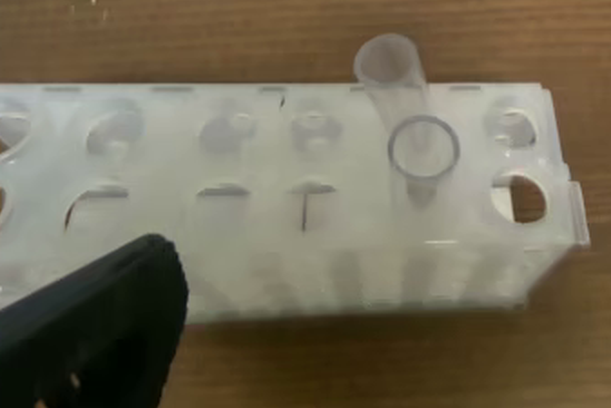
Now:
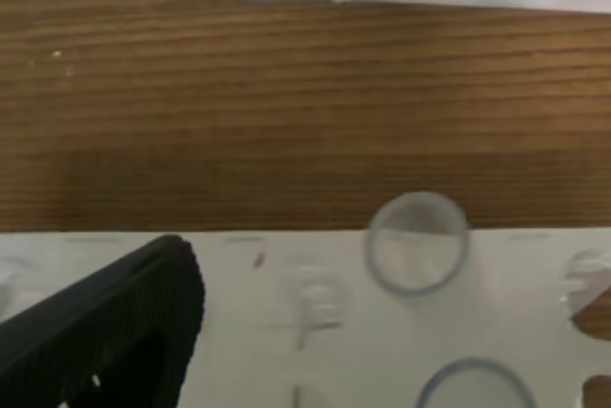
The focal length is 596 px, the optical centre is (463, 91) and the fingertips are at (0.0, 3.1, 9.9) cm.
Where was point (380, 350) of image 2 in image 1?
[361, 156]
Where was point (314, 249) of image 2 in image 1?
[319, 95]
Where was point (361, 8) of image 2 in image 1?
out of view
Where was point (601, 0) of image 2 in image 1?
out of view
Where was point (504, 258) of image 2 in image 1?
[447, 102]
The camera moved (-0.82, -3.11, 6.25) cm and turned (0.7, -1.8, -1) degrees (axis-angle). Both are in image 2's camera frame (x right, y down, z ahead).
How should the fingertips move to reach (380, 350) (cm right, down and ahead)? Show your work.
Match in image 1: (361, 156)
Lens distortion: small
Without the rotation = (361, 156) rotated by (-0.7, 1.8, 1) degrees = (379, 161)
Disparity in y = 161 - 350 = -189 px
Pixels from centre = 161 - 91 = 70 px
Depth = (focal length × move down - pixels from centre × move ahead) / disparity = (596 × (-3.11) - 70 × 6.25) / (-189) = (-1853.56 - 437.5) / (-189) = -2291.06 / (-189) = 12.1 cm
Right of the camera = (x - centre x) × depth / focal length = (380 - 463) × 12.1 / 596 = -1.7 cm
Down from the camera = (y - centre y) × depth / focal length = (350 - 91) × 12.1 / 596 = 5.3 cm
Offset = (right, down, depth) - fingertips = (-1.7, 5.3, 12.1) - (0.0, 3.1, 9.9) = (-1.7, 2.2, 2.2) cm
If I closed now, would that point be between the fingertips? no
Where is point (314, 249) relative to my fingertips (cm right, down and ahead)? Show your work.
Match in image 1: (319, 95)
Lens distortion: small
Without the rotation = (319, 95) rotated by (-0.7, 1.8, 1) degrees = (339, 100)
Disparity in y = 100 - 249 = -149 px
Pixels from centre = 100 - 91 = 9 px
Depth = (focal length × move down - pixels from centre × move ahead) / disparity = (596 × (-3.11) - 9 × 6.25) / (-149) = (-1853.56 - 56.25) / (-149) = -1909.81 / (-149) = 12.8 cm
Right of the camera = (x - centre x) × depth / focal length = (314 - 463) × 12.8 / 596 = -3.2 cm
Down from the camera = (y - centre y) × depth / focal length = (249 - 91) × 12.8 / 596 = 3.4 cm
Offset = (right, down, depth) - fingertips = (-3.2, 3.4, 12.8) - (0.0, 3.1, 9.9) = (-3.2, 0.3, 2.9) cm
If I closed now, would that point be between the fingertips? no
